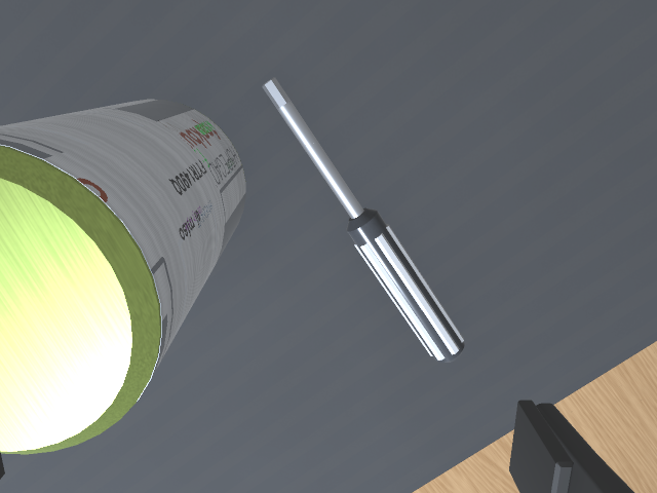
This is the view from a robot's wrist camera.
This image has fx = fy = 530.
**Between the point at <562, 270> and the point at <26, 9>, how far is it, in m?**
Straight line: 0.232 m.

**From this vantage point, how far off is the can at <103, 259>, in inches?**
The depth is 3.7 in.

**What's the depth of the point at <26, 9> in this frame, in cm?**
Close to 19.3 cm.

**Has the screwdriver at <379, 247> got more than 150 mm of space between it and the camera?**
Yes.

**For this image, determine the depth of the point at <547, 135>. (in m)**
I'd estimate 0.208 m.

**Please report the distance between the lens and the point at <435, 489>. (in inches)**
Depth: 47.8 in.

